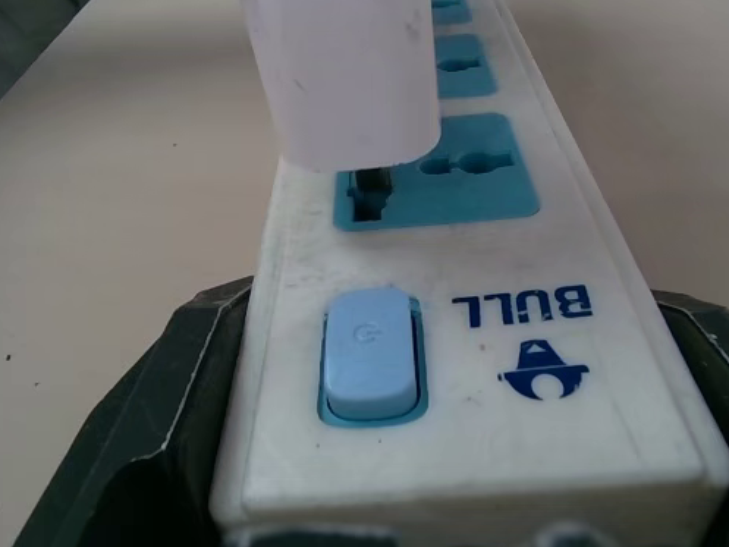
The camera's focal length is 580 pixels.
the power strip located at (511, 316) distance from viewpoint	7.3 centimeters
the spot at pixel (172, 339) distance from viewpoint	7.2 centimeters
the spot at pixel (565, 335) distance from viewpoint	7.0 centimeters
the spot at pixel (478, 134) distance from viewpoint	10.5 centimeters
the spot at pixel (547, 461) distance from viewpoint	6.1 centimeters
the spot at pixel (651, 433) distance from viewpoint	6.1 centimeters
